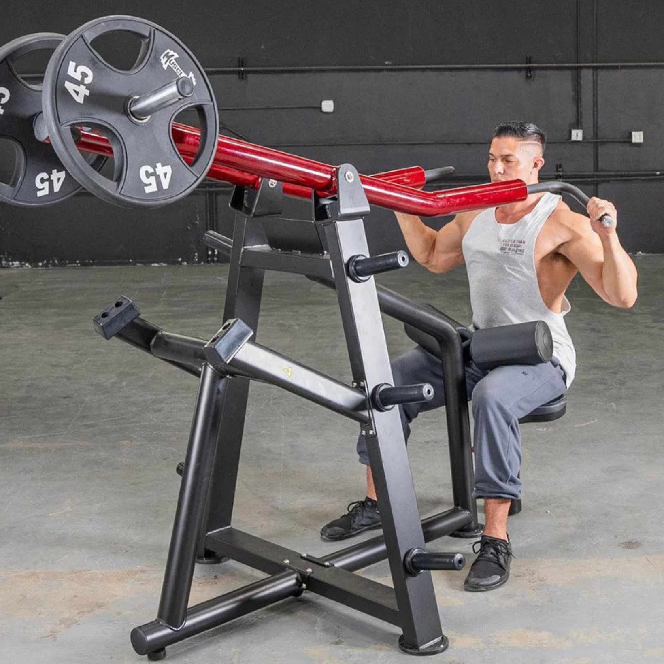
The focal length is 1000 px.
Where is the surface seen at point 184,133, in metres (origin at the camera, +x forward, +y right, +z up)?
(1.89, -0.28, 0.38)

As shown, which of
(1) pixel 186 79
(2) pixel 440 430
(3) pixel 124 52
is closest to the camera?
(1) pixel 186 79

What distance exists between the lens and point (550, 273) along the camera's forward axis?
274 centimetres

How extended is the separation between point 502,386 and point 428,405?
0.28m

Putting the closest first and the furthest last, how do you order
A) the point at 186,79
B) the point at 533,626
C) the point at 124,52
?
the point at 186,79, the point at 533,626, the point at 124,52

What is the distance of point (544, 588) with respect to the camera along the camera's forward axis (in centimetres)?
248

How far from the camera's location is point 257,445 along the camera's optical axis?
3.66 metres

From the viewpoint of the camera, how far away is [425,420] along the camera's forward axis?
156 inches

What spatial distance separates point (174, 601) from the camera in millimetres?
2121

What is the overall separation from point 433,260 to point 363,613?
1.15 m

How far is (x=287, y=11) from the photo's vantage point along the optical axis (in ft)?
29.4

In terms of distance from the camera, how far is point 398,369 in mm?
2823

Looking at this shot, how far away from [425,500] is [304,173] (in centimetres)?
137

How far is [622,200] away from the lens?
9293 mm

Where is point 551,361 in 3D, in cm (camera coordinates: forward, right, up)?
(267, 58, -8)

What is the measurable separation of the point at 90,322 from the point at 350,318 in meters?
4.27

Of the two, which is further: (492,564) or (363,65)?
(363,65)

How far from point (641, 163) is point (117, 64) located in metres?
4.89

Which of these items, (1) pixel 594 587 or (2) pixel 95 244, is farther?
(2) pixel 95 244

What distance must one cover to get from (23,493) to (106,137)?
172 centimetres

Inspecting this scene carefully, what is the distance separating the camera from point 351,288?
2.15 meters

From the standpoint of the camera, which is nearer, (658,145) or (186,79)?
(186,79)

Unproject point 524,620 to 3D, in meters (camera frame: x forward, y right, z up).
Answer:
(2.30, 0.44, -0.66)
